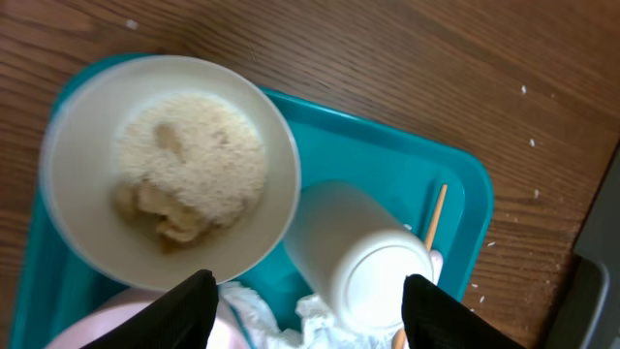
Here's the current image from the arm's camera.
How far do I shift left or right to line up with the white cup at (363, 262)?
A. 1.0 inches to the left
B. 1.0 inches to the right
B. 1.0 inches to the right

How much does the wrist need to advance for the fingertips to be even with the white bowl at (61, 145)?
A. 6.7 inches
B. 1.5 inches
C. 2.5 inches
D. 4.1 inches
C. 2.5 inches

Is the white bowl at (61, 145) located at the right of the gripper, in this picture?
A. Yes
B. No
B. No

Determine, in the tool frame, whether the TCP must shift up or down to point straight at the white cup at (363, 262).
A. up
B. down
B. down

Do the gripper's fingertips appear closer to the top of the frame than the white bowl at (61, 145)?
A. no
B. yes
A. no

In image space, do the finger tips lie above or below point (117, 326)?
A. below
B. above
B. above

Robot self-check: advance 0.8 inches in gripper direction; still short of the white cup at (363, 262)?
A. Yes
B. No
A. Yes

